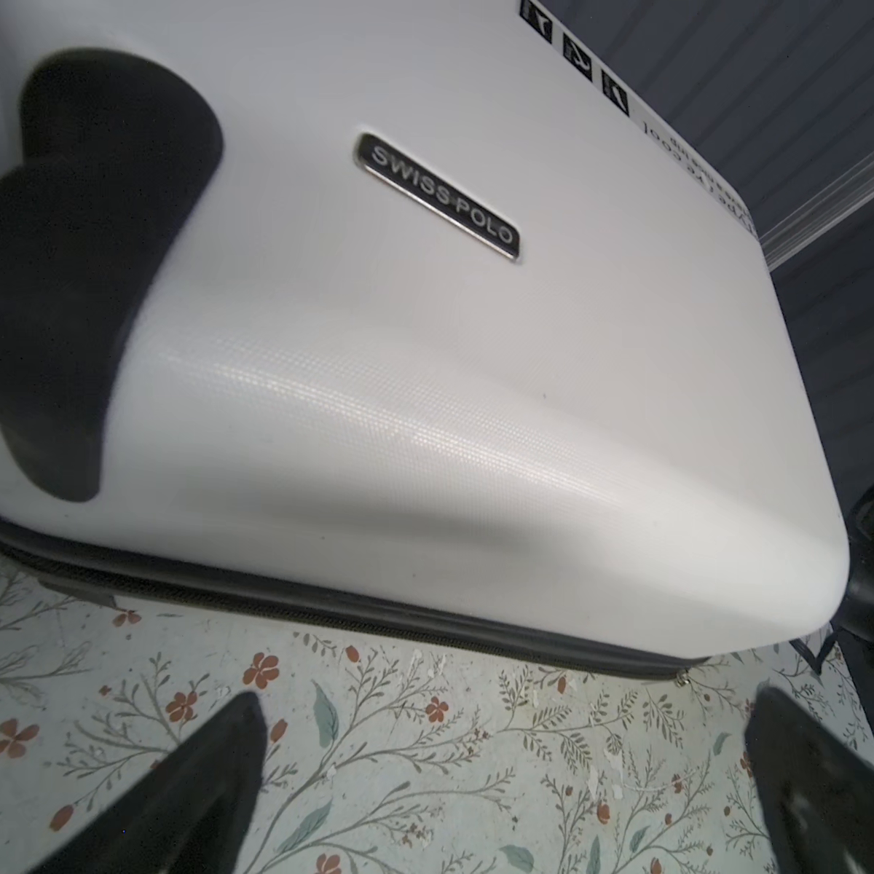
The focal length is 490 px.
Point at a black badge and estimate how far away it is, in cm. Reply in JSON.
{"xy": [382, 159], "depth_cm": 14.6}
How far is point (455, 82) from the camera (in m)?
0.187
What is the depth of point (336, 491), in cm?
12.0
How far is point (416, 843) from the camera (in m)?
0.269
